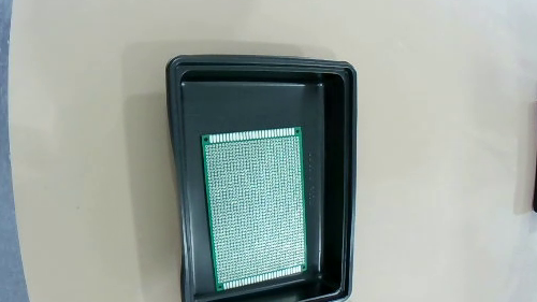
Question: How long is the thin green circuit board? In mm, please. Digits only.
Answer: 118

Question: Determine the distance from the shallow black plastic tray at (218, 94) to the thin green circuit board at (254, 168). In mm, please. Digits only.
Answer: 61

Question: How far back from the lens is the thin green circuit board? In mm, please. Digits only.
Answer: 288

